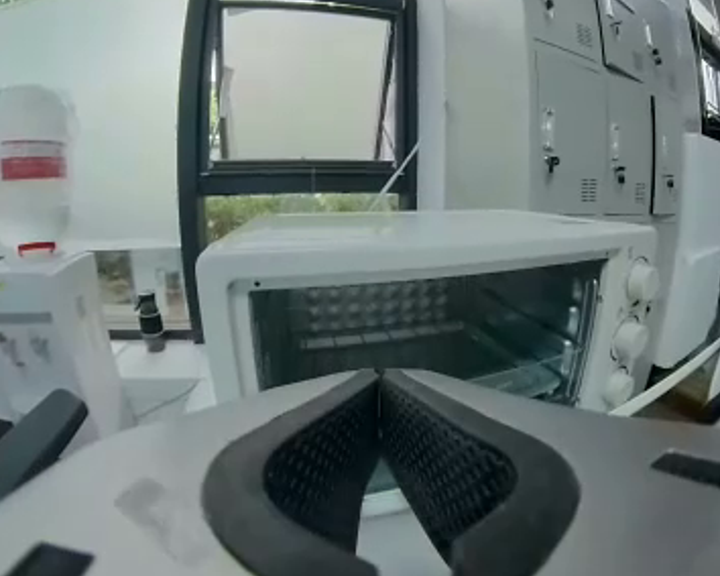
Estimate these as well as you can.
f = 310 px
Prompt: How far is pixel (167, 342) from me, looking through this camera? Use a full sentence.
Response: Measured from the camera, pixel (167, 342) is 123.3 centimeters away.

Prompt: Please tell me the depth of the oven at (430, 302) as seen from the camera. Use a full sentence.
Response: Measured from the camera, the oven at (430, 302) is 49.2 centimeters away.

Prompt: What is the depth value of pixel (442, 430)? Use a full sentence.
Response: The depth at pixel (442, 430) is 7.8 centimeters.

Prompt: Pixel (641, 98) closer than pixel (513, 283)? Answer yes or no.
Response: No.

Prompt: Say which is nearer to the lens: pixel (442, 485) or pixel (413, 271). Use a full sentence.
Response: Between pixel (442, 485) and pixel (413, 271), the one that comes first in depth is pixel (442, 485).

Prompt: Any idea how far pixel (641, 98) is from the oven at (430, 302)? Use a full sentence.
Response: Pixel (641, 98) and the oven at (430, 302) are 99.7 centimeters apart.

